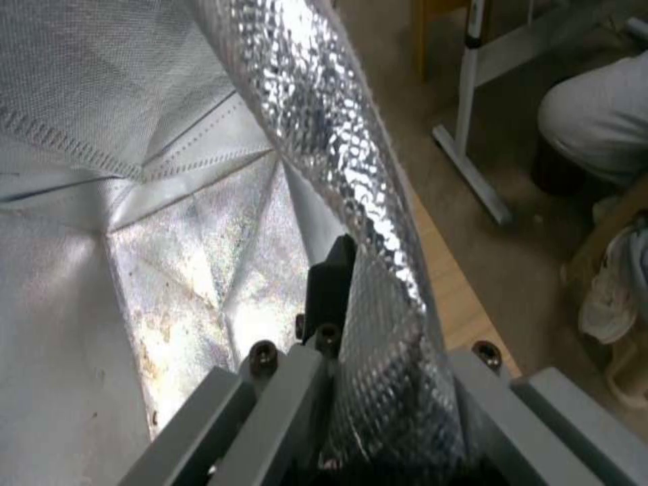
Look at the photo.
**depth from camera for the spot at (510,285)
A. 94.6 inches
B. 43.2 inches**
B. 43.2 inches

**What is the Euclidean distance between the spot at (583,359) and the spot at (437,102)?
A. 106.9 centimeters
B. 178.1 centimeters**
A. 106.9 centimeters

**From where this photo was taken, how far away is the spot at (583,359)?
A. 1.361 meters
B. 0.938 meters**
B. 0.938 meters

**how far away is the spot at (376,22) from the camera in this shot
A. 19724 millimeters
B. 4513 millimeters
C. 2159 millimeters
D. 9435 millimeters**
C. 2159 millimeters

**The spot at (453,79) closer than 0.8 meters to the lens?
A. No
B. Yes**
A. No

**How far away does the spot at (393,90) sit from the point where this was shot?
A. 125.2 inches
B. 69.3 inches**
B. 69.3 inches

